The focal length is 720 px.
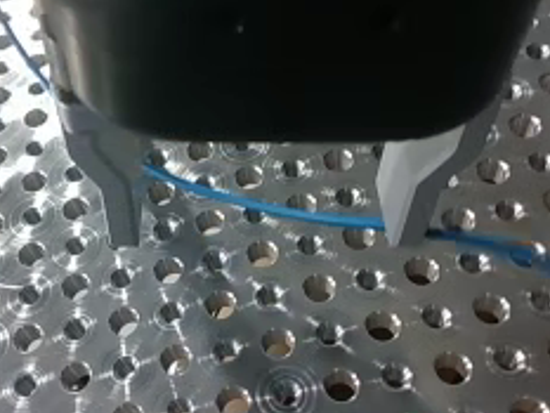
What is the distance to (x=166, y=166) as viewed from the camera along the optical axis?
232mm

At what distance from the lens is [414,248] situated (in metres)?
0.21

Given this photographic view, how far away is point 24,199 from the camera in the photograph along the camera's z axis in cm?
23.1

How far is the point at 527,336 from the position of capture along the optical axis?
19.1cm

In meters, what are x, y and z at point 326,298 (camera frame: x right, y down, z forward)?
(0.015, 0.026, 0.206)

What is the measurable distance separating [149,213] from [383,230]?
0.07m

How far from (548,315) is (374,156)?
2.66 inches

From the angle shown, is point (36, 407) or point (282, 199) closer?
point (36, 407)

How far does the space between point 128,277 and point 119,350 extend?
0.02 m

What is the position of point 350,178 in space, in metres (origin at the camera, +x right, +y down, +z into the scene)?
(0.023, -0.009, 0.223)

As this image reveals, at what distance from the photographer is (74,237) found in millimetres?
221

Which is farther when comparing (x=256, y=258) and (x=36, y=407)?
(x=256, y=258)

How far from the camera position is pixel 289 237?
21.3cm

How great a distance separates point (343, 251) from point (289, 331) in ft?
0.10

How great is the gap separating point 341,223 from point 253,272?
0.03 m

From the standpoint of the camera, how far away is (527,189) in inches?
8.46

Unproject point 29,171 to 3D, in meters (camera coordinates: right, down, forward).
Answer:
(-0.083, -0.012, 0.237)

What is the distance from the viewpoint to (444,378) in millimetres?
193

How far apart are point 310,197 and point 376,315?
42 mm

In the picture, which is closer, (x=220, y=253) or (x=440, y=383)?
(x=440, y=383)

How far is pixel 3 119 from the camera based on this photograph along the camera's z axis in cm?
25.2
